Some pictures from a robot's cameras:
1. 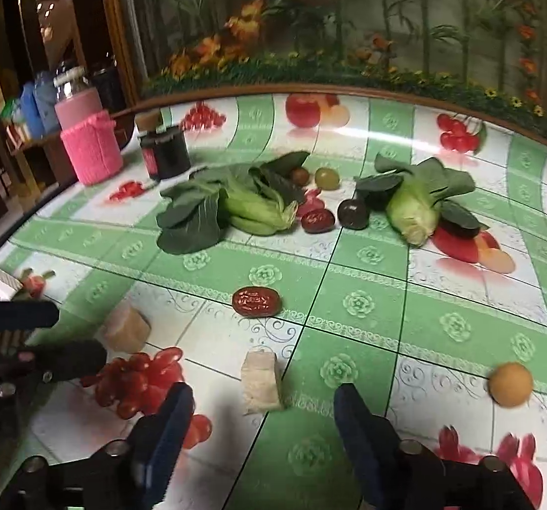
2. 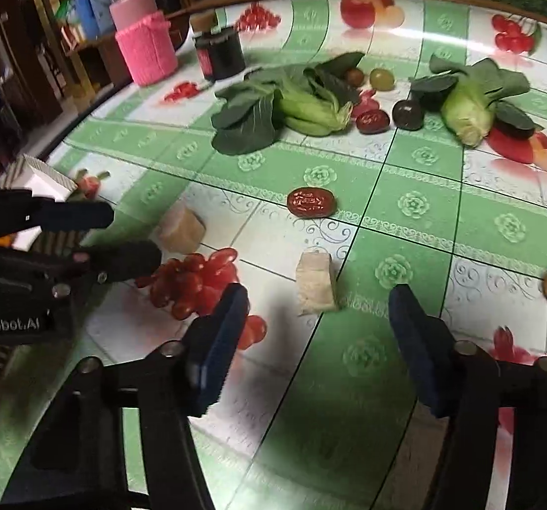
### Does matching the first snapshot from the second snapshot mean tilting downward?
no

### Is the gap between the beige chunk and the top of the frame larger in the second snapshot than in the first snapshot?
no

